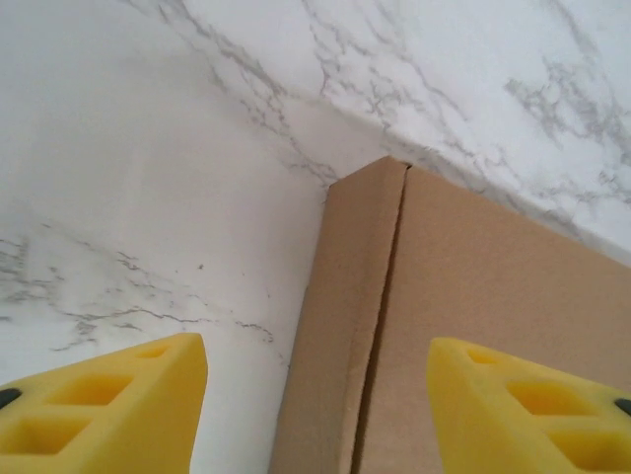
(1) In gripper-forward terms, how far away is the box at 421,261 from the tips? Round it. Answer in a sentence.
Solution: Projected onto the approach axis, the distance from the fingertips to the box at 421,261 comes to 5 centimeters.
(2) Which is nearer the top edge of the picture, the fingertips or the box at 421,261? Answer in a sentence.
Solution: The box at 421,261 is closer to the top edge than the fingertips.
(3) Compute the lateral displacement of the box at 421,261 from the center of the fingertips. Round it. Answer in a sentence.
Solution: The lateral shift required before the jaws line up with the box at 421,261 is 4 centimeters right.
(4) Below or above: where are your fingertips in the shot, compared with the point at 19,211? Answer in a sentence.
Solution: In the shot, the fingertips are below the point at 19,211.
